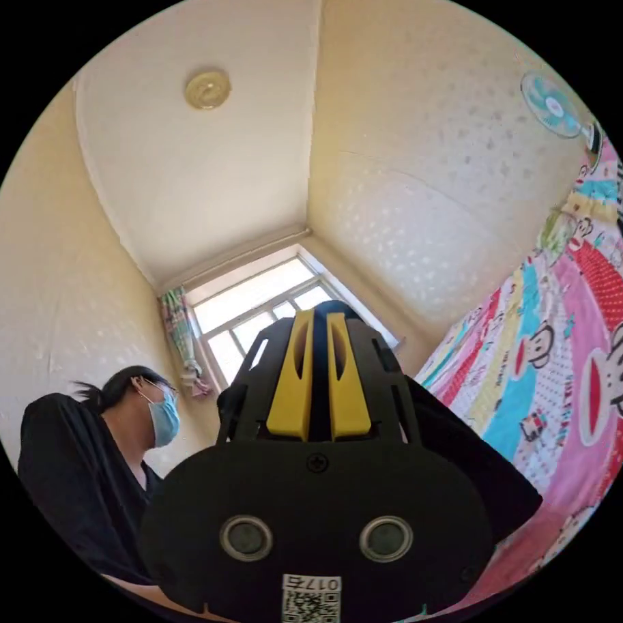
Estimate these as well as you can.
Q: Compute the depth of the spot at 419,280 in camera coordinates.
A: The camera is 1.91 meters from the spot at 419,280.
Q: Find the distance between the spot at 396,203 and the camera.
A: The depth is 1.69 meters.
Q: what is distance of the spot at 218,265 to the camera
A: About 2.90 meters.
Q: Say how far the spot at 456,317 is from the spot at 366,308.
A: That's roughly 1.14 meters.
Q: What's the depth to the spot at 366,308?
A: Maybe 2.49 meters.
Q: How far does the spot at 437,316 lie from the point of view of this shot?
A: Close to 1.90 meters.
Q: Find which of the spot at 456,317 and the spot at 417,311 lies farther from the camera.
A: Farther: the spot at 417,311
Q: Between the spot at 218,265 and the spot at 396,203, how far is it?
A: About 2.70 meters.
